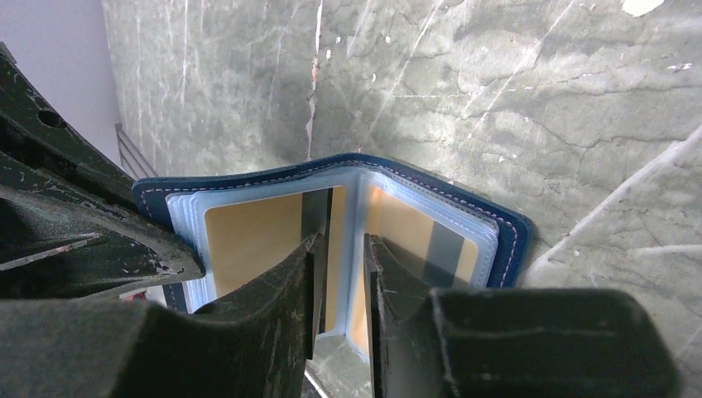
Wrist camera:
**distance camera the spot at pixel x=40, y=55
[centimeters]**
48.4 centimetres

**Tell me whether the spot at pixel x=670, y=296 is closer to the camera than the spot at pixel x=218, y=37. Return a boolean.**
True

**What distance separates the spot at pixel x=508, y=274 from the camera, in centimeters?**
11.0 centimetres

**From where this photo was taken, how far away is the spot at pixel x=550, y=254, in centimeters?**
10.4 centimetres

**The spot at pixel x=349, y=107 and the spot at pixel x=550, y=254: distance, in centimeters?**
9.6 centimetres

